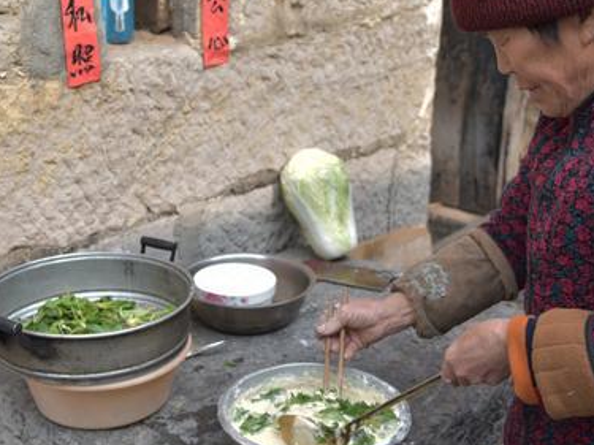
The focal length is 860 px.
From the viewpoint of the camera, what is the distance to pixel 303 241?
3.22m

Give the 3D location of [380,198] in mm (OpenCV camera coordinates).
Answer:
(347, -98, 3548)

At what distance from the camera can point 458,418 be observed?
2.10 m

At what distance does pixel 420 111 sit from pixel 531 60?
6.52ft

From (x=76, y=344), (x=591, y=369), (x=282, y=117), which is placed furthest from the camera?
(x=282, y=117)

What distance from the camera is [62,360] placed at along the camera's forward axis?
1847 millimetres

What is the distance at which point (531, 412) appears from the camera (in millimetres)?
1914

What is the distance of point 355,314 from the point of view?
6.96 ft

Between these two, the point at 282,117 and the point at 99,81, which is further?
the point at 282,117

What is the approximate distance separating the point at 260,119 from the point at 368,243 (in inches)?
34.4

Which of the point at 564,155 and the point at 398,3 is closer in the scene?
the point at 564,155

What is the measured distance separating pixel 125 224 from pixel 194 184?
0.92ft

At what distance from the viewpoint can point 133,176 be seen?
8.21ft

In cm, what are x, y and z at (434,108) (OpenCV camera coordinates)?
(94, -78, 589)

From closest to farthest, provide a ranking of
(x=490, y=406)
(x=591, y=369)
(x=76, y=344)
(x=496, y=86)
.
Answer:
(x=591, y=369) < (x=76, y=344) < (x=490, y=406) < (x=496, y=86)

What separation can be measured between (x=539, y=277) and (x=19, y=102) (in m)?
1.32

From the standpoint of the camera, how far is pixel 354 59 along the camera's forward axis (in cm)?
319

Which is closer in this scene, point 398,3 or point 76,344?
point 76,344

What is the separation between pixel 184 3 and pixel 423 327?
1.19 meters

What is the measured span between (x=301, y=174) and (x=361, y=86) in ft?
1.76

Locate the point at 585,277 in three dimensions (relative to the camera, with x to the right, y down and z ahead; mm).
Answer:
(573, 110, 1687)

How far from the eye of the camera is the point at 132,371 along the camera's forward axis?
74.3 inches

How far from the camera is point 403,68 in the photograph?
11.3ft
